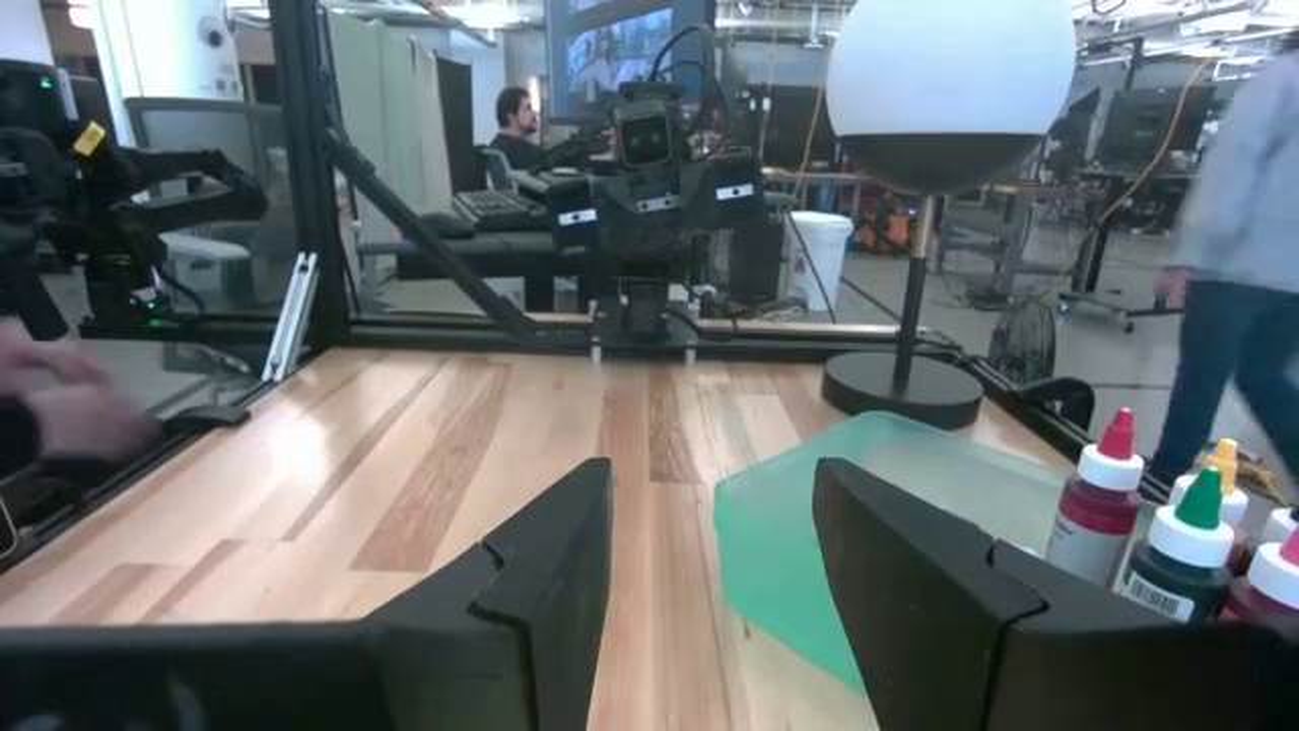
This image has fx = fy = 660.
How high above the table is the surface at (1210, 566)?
87 mm
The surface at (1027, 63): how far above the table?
307 mm
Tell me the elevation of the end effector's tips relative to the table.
196 mm
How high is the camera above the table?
251 mm
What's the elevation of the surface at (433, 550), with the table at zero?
0 mm
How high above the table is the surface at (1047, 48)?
319 mm
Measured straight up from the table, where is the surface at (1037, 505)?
43 mm
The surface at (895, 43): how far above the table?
321 mm
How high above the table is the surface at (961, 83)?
291 mm
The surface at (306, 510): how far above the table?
0 mm
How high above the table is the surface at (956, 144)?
245 mm
